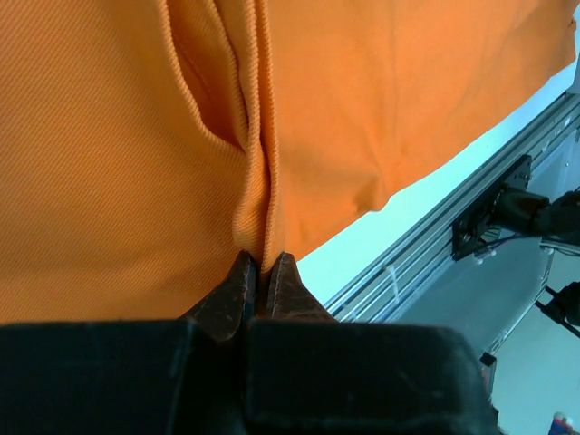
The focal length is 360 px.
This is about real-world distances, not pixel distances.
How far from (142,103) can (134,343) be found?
161 mm

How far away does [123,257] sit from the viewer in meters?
0.19

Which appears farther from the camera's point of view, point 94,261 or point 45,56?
point 94,261

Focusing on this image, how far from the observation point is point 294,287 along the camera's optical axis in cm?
10.1

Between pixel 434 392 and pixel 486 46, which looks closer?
pixel 434 392

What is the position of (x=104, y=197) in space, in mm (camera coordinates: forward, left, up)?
(174, 88, 12)

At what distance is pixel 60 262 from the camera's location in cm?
18.0

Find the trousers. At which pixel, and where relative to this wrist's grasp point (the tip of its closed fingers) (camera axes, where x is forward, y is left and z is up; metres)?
(118,163), offset (0.024, 0.075, 0.045)

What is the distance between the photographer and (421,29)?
30.6 centimetres

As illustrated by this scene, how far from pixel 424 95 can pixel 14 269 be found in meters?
0.35

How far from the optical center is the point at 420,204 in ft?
1.39

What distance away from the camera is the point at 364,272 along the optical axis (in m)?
0.40

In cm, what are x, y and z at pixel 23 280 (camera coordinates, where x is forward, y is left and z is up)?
(17.8, 13.1, -3.0)

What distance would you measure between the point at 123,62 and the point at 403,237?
355 millimetres

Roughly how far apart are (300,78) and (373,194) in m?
0.13

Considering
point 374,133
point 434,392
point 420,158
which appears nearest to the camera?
point 434,392

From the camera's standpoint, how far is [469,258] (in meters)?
0.57

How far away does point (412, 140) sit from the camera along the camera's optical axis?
1.148ft
